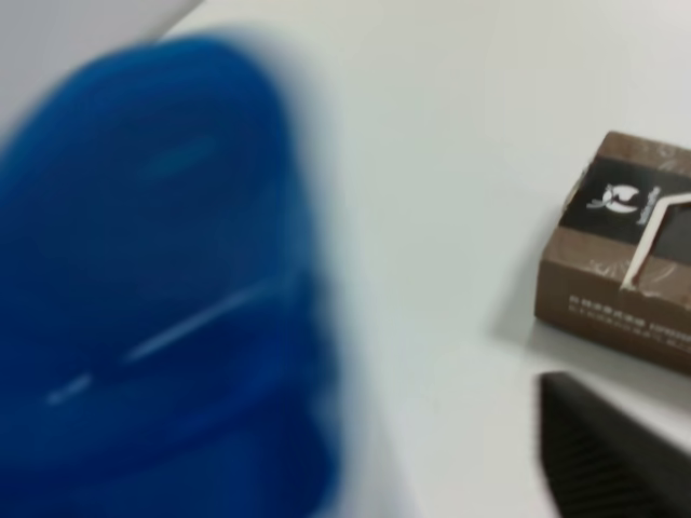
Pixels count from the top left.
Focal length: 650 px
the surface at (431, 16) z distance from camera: 17.2 inches
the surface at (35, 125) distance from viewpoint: 17.2 inches
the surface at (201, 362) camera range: 11.1 inches
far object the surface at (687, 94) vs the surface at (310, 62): the surface at (310, 62)
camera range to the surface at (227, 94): 16.6 inches
